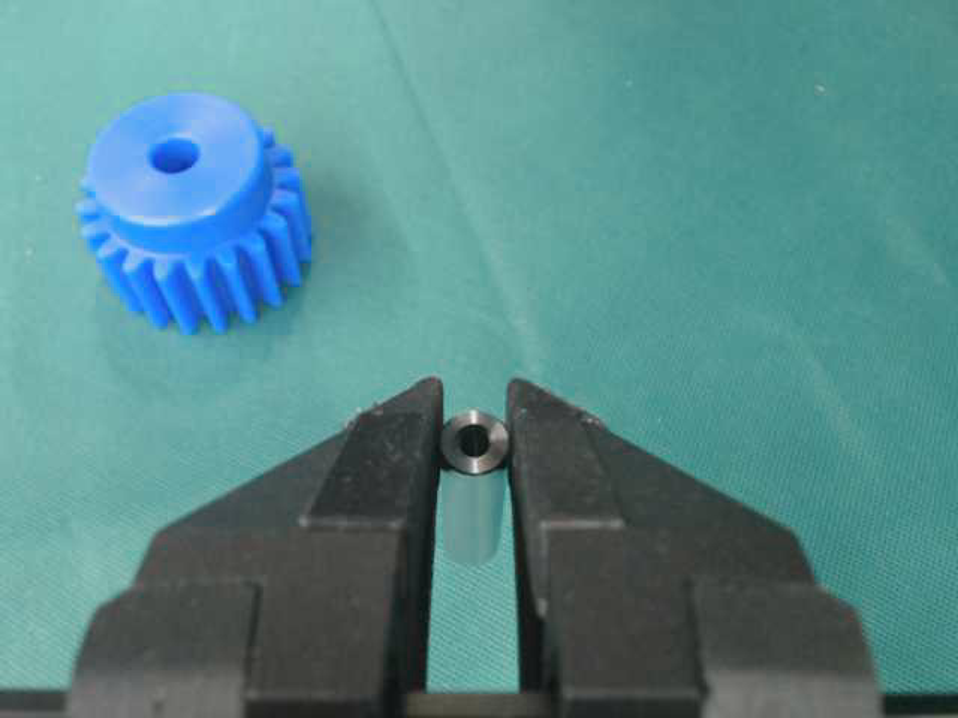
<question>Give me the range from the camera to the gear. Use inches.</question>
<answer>10 inches.</answer>
